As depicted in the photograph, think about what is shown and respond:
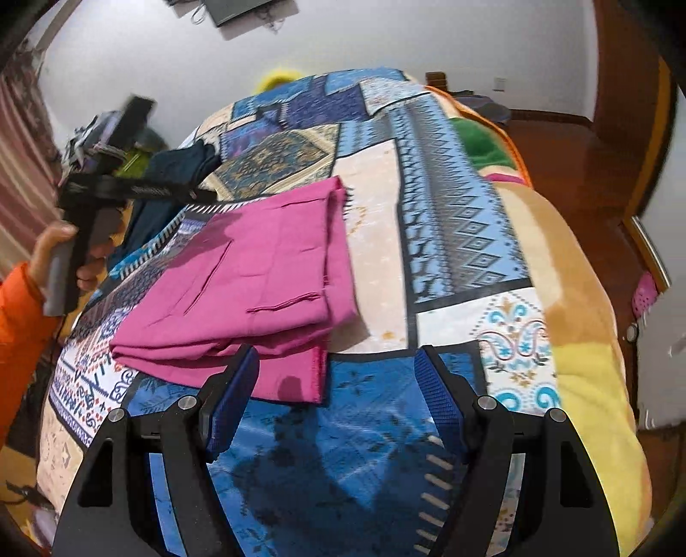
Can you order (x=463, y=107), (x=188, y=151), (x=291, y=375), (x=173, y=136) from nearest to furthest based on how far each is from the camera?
(x=291, y=375) < (x=463, y=107) < (x=188, y=151) < (x=173, y=136)

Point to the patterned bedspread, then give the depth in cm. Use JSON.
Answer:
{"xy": [450, 240], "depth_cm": 17.9}

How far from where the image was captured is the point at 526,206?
16.5cm

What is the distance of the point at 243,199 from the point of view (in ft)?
1.17

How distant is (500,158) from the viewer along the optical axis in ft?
0.81

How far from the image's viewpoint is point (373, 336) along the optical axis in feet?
0.57

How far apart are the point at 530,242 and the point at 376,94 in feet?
1.48

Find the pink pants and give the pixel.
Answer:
[257, 283]

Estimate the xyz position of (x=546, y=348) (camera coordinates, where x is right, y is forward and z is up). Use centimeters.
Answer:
(12.3, 11.4, -3.7)

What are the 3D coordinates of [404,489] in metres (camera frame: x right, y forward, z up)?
(0.033, 0.095, -0.098)

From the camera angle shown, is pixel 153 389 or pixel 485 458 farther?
pixel 153 389

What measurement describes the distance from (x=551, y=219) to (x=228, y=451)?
0.928 ft

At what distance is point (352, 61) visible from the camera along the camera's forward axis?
103.6 cm

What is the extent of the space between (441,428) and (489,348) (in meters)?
0.08

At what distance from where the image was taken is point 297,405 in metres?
0.14

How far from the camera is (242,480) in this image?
0.339 feet

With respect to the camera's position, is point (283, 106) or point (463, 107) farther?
point (283, 106)

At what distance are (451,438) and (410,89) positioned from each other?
1.748 ft

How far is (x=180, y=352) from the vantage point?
0.470ft
